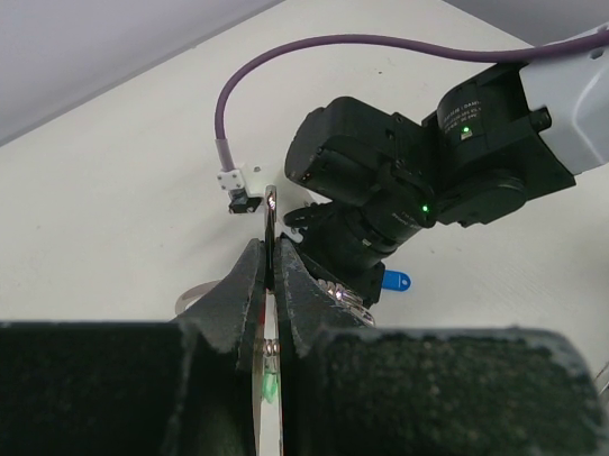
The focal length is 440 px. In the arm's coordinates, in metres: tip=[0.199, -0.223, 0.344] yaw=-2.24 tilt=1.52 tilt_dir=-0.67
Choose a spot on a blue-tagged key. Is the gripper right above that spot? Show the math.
Blue-tagged key: at (397, 281)
Spot straight below the gripper: (291, 423)
Error right in the image ≈ 0.116 m
Error up in the image ≈ 0.137 m
Image right, in the arm's axes = (cos(yaw), sin(yaw)) = (cos(-2.24), sin(-2.24)) = (-0.620, -0.784)
Image up, in the arm's axes = (-sin(yaw), cos(yaw)) = (0.784, -0.620)
Move = error right * image right + error up * image up = 0.116 * (-0.620, -0.784) + 0.137 * (0.784, -0.620) = (0.035, -0.176) m
New position = tip + move = (0.199, -0.223) + (0.035, -0.176) = (0.234, -0.399) m
Distance to move = sqrt(0.035^2 + (-0.176)^2) = 0.179 m
Lined up (within 0.02 m)? 0.179 >= 0.02, so no
